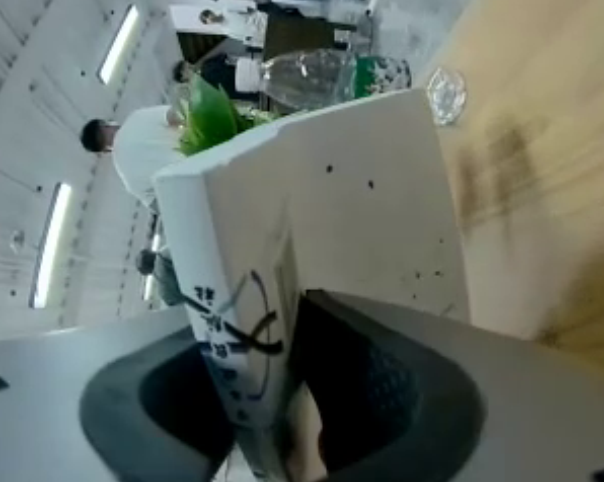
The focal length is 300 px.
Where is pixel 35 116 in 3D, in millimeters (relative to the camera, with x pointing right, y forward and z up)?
(-2692, 2311, 1050)

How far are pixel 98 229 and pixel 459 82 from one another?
4.872m

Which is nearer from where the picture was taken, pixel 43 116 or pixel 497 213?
pixel 497 213

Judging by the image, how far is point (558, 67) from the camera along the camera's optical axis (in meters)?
0.136

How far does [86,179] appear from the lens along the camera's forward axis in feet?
11.473

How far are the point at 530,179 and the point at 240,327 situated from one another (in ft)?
0.675

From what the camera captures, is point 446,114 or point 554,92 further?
point 446,114

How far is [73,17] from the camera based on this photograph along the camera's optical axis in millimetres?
2274

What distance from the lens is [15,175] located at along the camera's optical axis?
89.43 inches

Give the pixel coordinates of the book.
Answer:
(345, 205)

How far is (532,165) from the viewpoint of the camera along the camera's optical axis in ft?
0.581

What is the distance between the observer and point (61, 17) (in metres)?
2.110

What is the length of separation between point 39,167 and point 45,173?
120 mm

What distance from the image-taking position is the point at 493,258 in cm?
22.7

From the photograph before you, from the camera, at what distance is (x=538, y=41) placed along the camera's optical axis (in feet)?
0.478

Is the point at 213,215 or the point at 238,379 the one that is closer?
the point at 213,215

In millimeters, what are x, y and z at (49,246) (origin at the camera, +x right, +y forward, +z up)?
(-2444, 2587, -204)

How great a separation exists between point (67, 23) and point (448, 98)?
3.930 m
